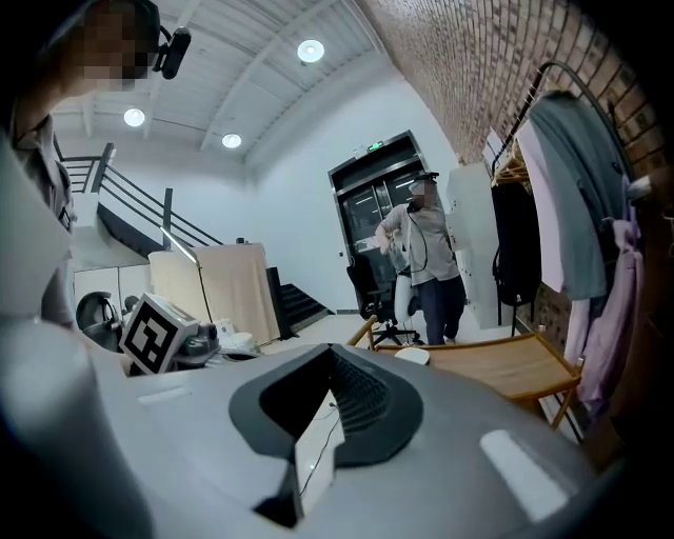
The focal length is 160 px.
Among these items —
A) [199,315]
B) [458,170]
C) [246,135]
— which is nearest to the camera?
[458,170]

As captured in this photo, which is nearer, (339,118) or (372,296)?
(372,296)

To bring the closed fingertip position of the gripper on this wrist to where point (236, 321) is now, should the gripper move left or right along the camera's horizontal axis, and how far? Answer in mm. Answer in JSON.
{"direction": "left", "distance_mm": 1527}

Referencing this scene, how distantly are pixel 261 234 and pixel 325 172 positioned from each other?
256.5cm

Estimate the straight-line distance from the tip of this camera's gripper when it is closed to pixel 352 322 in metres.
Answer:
2.965

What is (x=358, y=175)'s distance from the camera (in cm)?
302.3

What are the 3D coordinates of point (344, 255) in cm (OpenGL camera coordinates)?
(22.5, 23.4, -324.2)

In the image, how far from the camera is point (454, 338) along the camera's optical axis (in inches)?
52.85

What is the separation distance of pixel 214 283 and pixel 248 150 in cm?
473.4

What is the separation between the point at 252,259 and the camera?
101.86 inches

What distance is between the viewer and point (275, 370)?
0.226 feet

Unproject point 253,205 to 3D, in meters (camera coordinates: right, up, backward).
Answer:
(-2.440, 1.846, -4.358)

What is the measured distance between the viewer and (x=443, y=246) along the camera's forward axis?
43.04 inches

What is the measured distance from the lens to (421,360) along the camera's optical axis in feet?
1.458

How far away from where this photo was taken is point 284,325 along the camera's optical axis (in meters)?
2.670

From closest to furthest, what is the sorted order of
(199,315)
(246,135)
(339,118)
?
(199,315), (339,118), (246,135)

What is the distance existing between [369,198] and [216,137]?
15.553 feet

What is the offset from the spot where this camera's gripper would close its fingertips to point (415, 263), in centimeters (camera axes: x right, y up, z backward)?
(64.7, 7.6, -106.3)

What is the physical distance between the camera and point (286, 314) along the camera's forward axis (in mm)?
2782

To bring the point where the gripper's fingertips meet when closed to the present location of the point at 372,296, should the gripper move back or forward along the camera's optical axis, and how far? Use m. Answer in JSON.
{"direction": "forward", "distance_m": 1.614}

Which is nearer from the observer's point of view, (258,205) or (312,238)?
(312,238)

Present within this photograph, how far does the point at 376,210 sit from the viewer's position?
116.34 inches

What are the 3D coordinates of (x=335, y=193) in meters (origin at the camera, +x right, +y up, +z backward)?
(0.033, 1.549, -3.174)

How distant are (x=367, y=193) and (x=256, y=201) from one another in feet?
11.278

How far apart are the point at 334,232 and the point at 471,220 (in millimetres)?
2449

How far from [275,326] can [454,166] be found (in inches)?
162.75

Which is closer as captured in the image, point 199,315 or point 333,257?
point 199,315
